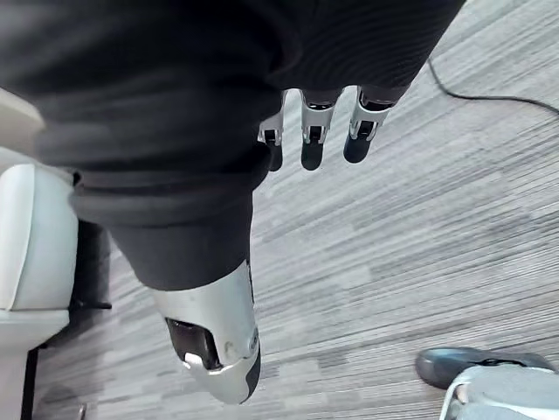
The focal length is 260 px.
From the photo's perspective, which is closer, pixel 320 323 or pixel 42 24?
pixel 42 24

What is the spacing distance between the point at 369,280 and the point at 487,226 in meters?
0.242

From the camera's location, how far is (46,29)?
0.037 meters

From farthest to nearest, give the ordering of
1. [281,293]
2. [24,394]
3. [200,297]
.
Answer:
[24,394], [281,293], [200,297]

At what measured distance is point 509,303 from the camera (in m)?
0.447

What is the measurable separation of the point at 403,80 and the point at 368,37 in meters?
0.031

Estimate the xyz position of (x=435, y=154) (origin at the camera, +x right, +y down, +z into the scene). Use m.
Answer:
(0.359, -0.143, 0.581)

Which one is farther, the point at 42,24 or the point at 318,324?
the point at 318,324

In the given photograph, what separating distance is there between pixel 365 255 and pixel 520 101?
1.425ft

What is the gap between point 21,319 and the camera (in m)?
0.819

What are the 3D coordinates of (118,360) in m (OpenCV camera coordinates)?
(-0.577, 0.527, 0.990)

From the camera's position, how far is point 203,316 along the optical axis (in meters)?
0.071

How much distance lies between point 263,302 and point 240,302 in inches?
26.30

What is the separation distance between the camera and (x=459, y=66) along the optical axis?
59.0 centimetres

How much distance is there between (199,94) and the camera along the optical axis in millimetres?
46

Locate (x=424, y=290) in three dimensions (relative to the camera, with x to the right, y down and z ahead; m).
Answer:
(0.301, 0.141, 0.521)

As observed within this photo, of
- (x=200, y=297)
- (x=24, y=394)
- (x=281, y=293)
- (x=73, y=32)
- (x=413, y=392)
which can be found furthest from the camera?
(x=24, y=394)

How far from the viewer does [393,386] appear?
1.654ft

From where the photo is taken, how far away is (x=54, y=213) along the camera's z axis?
102.4 centimetres

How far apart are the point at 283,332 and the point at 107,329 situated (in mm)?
834

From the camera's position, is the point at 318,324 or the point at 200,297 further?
the point at 318,324

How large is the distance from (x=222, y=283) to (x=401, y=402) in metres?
0.588

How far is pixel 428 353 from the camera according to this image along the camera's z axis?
1.565 ft
